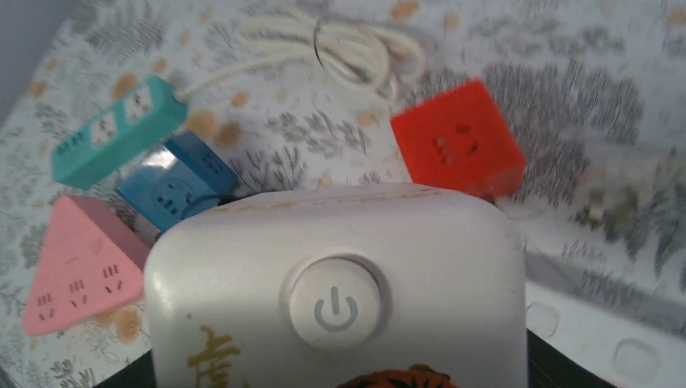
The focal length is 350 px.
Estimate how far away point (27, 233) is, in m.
0.410
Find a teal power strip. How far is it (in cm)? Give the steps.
Pixel: (146, 115)
Edge pixels: (100, 113), (132, 158)
Span in the image = sqrt((132 - 100)**2 + (158 - 113)**2) = 55 px
Physical span ~ 5.6 cm
Distance from the camera = focal length * physical span / span in the image = 350 * 5.6 / 55 = 35.6 cm
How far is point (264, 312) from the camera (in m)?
0.048
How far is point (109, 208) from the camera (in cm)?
34.0
